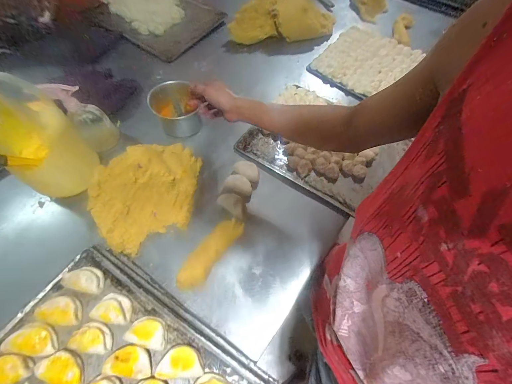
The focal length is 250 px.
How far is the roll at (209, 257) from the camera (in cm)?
52.6
